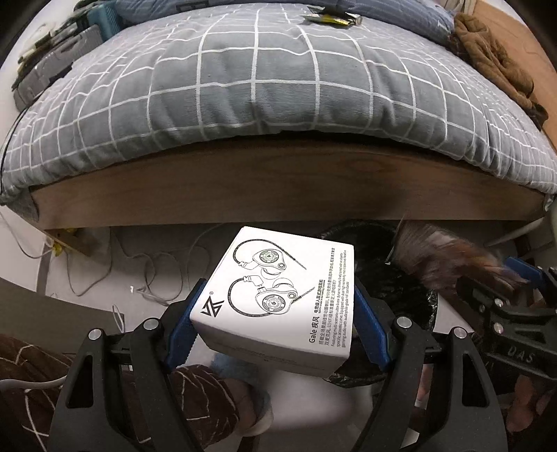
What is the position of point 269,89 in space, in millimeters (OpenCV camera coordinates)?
(-5, -106, 138)

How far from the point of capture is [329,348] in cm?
7.1

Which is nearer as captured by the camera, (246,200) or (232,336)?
(232,336)

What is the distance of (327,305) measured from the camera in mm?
89

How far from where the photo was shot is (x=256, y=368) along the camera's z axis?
18.35 inches

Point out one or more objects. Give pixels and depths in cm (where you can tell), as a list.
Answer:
- white earphone box [281,289]: 9.5 cm
- cookie box [449,261]
- black-lined bin [413,313]

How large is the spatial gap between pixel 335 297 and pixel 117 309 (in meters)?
0.721

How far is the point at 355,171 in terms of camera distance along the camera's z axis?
0.797ft

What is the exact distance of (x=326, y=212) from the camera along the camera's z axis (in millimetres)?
342

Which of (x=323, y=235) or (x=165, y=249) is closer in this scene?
(x=323, y=235)

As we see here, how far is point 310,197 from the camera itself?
0.298 m

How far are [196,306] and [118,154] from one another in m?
0.186

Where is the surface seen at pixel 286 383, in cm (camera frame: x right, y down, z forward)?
(2.7, 40.6, 45.4)

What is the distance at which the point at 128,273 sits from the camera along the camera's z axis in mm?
563

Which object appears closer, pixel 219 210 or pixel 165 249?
pixel 219 210

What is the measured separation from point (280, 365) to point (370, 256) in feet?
1.280

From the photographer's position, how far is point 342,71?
13.4 cm

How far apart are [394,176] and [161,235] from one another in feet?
2.109
